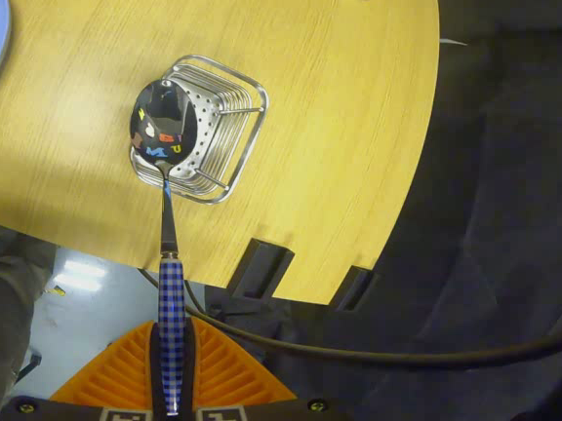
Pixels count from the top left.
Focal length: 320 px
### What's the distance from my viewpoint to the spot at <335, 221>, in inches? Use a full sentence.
The depth of the spot at <335, 221> is 16.4in.

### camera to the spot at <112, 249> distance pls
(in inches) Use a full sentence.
The range from the camera to the spot at <112, 249> is 11.5in.

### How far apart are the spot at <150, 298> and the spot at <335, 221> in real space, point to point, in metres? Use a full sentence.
A string stretched from the spot at <150, 298> to the spot at <335, 221> would measure 0.972m.

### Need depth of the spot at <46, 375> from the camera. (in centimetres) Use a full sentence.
The spot at <46, 375> sits 97.3cm from the camera.

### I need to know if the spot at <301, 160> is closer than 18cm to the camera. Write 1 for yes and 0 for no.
0

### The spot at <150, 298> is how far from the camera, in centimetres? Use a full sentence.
From the lens, the spot at <150, 298> is about 111.7cm away.

